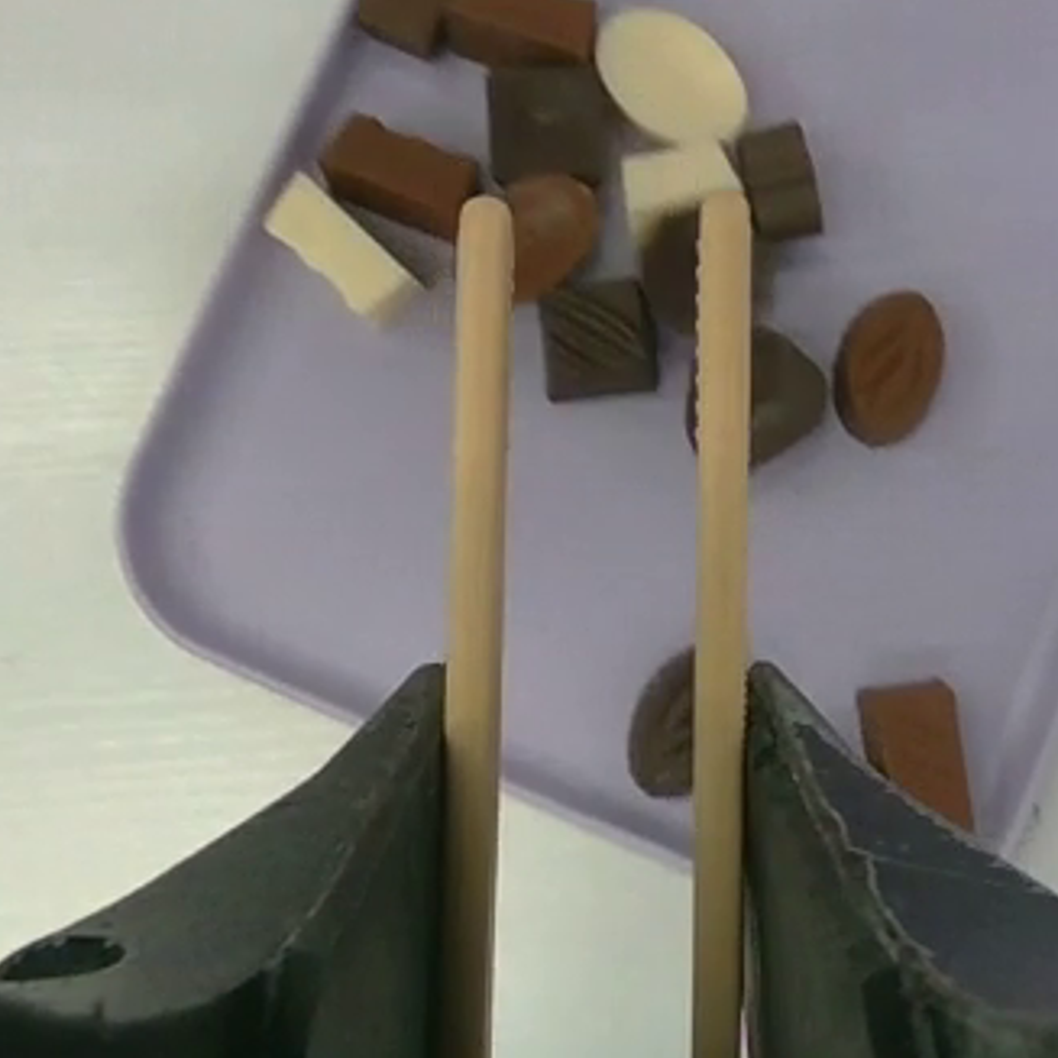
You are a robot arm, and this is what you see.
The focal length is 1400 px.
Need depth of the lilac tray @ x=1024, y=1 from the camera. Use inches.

13.4 in.

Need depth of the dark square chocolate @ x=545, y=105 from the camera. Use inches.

12.7 in.

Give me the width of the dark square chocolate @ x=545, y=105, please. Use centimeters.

2.8 cm.

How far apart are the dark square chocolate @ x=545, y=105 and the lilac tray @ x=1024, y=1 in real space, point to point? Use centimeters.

12.2 cm.

